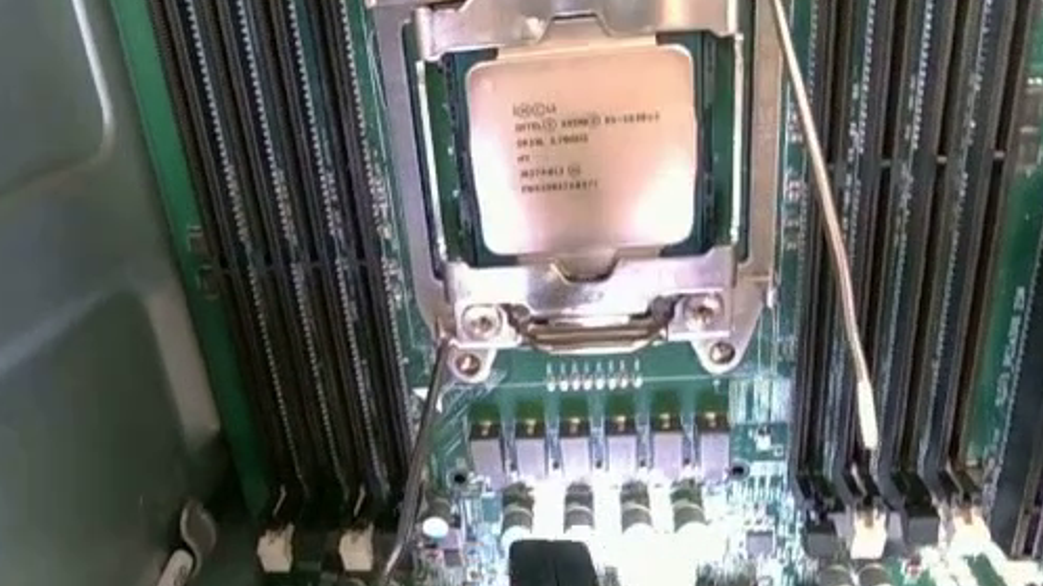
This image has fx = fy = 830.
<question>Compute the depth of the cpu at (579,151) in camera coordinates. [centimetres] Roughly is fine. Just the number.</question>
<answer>16</answer>
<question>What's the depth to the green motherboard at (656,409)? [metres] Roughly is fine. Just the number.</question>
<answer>0.19</answer>
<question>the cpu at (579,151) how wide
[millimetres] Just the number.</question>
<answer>43</answer>
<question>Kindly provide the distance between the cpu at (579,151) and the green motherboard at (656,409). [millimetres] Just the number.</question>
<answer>64</answer>
